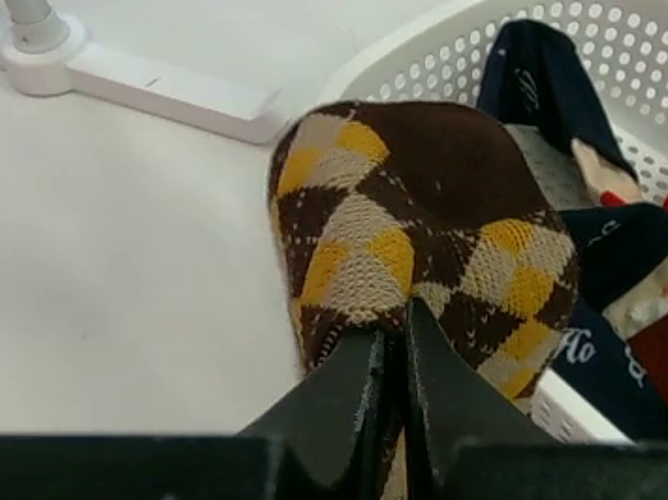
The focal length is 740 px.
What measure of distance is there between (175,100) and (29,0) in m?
0.11

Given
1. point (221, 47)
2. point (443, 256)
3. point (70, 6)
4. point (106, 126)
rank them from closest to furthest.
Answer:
1. point (443, 256)
2. point (106, 126)
3. point (221, 47)
4. point (70, 6)

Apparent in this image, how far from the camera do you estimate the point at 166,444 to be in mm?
35

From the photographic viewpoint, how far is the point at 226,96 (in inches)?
18.35

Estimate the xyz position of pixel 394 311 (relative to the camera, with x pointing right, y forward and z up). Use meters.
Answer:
(0.010, 0.126, -0.010)

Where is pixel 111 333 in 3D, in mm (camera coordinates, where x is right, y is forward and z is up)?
(-112, 391, -42)

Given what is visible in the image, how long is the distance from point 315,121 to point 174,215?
286mm

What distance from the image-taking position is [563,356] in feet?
0.97

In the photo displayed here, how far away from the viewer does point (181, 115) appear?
47.5 cm

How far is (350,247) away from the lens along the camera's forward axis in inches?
5.15

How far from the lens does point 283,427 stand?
0.276 feet

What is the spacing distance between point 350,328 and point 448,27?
0.31 m

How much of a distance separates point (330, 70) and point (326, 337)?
15.93 inches

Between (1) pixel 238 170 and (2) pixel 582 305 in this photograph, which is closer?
(2) pixel 582 305

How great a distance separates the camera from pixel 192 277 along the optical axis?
0.41 metres

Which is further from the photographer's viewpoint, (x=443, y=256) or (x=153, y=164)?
(x=153, y=164)

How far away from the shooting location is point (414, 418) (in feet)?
0.28

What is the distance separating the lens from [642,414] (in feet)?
1.01

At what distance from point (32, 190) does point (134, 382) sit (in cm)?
15.3

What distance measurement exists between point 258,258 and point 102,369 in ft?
0.32

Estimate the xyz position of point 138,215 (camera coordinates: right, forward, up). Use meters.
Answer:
(-0.112, 0.438, 0.020)

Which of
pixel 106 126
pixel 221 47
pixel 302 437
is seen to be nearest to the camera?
pixel 302 437
